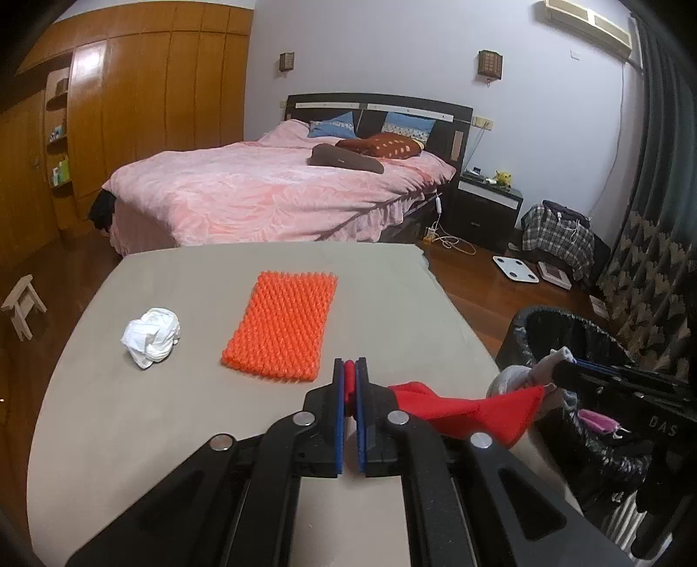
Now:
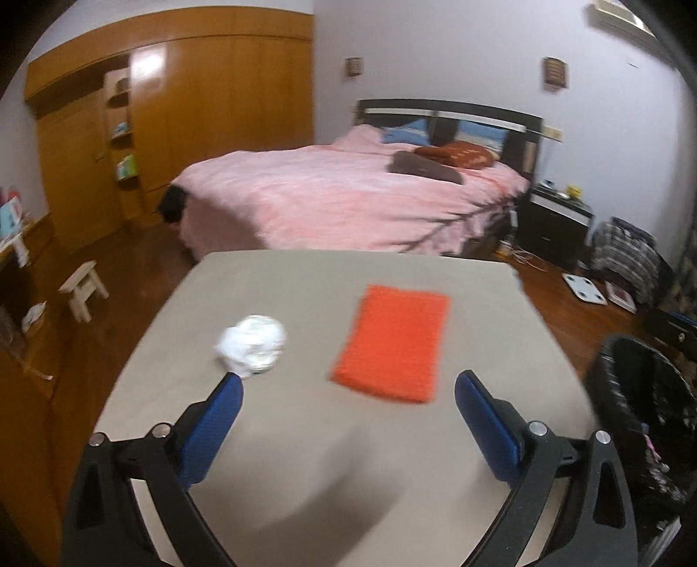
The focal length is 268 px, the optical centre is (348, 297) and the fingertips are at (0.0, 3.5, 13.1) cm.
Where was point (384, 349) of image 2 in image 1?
[270, 331]
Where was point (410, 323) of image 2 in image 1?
[297, 305]
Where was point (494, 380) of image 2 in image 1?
[386, 355]
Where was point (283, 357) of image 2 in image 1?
[180, 345]
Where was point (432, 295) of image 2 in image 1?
[321, 277]
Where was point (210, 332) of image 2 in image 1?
[121, 328]
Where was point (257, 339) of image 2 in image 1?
[154, 329]
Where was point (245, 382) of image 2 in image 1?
[145, 372]
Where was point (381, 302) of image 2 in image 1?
[270, 288]
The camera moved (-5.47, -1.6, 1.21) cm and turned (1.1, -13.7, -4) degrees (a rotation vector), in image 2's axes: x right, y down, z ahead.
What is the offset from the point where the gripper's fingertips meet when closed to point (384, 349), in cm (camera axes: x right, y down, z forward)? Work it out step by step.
Match in image 1: (270, 331)
Lens distortion: too large to triangulate
Depth ≈ 26.7 cm
Right of the camera ≈ 3.7 cm
Down from the camera ≈ 5.3 cm
From the fingertips = (right, down, depth) - fingertips = (3.7, 5.3, 26.7) - (0.0, 3.5, 13.1) = (3.7, 1.8, 13.6) cm
Would the fingertips close on that exact spot? no
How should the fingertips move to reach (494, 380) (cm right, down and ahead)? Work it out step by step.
Match in image 1: (386, 355)
Lens distortion: too large to triangulate
Depth ≈ 24.7 cm
Right of the camera ≈ 15.6 cm
Down from the camera ≈ 8.9 cm
From the fingertips = (right, down, depth) - fingertips = (15.6, 8.9, 24.7) - (0.0, 3.5, 13.1) = (15.6, 5.4, 11.6) cm
Would the fingertips close on that exact spot? no
